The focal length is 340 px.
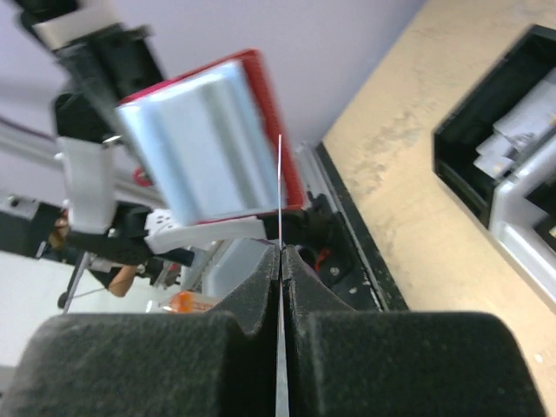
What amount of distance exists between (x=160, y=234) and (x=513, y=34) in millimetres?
587

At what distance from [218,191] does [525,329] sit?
32.7 centimetres

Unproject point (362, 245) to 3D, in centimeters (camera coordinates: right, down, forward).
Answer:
(13.1, 5.3, 56.5)

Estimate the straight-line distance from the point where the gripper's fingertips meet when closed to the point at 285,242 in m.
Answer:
0.427

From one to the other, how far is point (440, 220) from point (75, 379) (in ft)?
1.575

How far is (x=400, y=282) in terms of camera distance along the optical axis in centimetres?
47.4

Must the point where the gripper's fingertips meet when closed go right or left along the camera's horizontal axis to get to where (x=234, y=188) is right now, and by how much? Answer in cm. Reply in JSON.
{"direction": "left", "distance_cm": 2.9}

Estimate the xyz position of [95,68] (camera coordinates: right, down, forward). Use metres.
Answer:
(-0.149, -0.115, 0.267)

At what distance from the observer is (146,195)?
2.716 ft

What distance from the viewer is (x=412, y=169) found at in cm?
52.6

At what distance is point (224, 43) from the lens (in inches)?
26.18

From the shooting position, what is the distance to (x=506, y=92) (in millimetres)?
382

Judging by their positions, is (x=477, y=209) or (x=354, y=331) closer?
(x=354, y=331)

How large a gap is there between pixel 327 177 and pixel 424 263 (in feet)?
1.054

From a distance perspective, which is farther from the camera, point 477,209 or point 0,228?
point 0,228

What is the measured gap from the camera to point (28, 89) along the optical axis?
65.4 cm

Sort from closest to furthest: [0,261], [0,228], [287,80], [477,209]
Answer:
1. [477,209]
2. [287,80]
3. [0,228]
4. [0,261]

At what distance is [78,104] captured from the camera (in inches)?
14.18

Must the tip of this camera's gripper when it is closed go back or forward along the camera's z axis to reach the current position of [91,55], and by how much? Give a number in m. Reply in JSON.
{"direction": "forward", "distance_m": 0.116}

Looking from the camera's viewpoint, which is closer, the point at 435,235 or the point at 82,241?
the point at 435,235

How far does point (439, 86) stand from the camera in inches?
21.05

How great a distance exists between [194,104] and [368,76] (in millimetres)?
658

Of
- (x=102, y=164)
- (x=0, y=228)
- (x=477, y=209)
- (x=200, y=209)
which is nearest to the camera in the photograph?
(x=200, y=209)

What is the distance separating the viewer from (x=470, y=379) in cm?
3.0

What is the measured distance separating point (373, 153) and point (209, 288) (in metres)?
0.681

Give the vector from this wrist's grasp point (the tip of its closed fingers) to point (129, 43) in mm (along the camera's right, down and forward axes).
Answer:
(-123, -151, 120)

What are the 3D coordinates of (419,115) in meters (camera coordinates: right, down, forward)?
(0.220, -0.158, 0.551)
